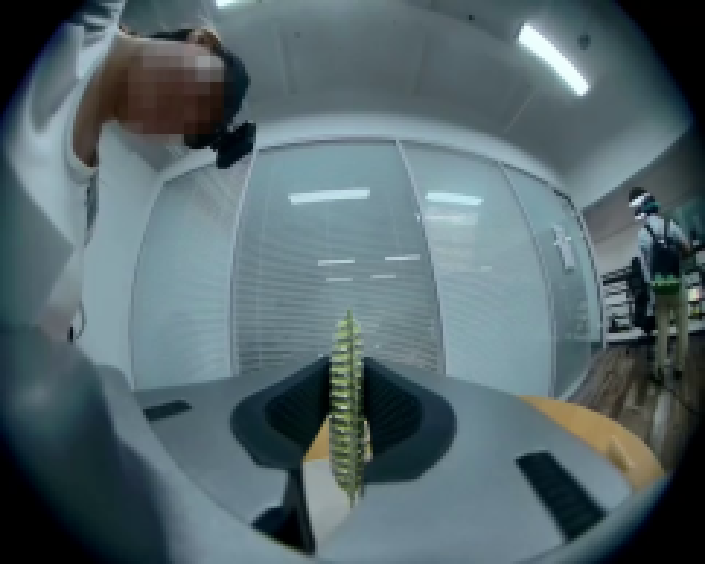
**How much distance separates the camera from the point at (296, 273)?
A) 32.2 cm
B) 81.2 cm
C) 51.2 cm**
B

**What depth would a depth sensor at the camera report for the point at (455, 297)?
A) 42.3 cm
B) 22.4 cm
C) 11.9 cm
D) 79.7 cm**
D

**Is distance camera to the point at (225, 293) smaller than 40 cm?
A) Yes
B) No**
B

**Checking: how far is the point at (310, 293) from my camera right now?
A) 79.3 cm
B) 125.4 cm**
A

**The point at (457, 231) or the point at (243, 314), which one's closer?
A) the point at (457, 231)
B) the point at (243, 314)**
B

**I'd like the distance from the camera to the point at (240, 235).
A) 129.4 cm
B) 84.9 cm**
B

